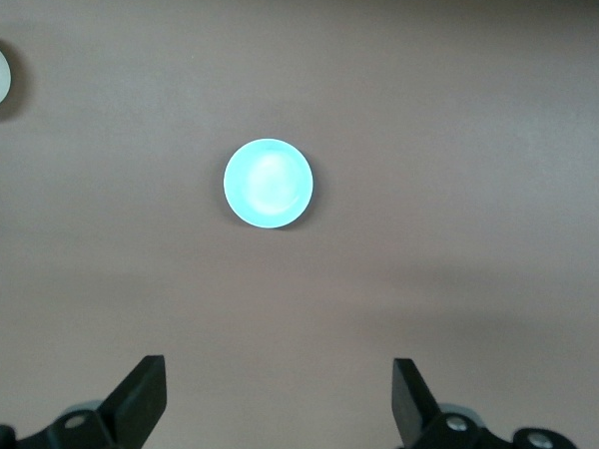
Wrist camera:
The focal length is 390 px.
* **sensor-to-surface at 422,181 distance:** 55.2 centimetres
* **viewer distance to the surface at 344,380:** 59.6 centimetres
* **farther target (the surface at 452,420, the surface at 73,175):** the surface at 73,175
* **the surface at 325,79 distance from lens:** 53.9 centimetres
* **distance from camera to the surface at 150,266:** 58.6 centimetres
* **the surface at 174,56 camera depth:** 54.4 centimetres
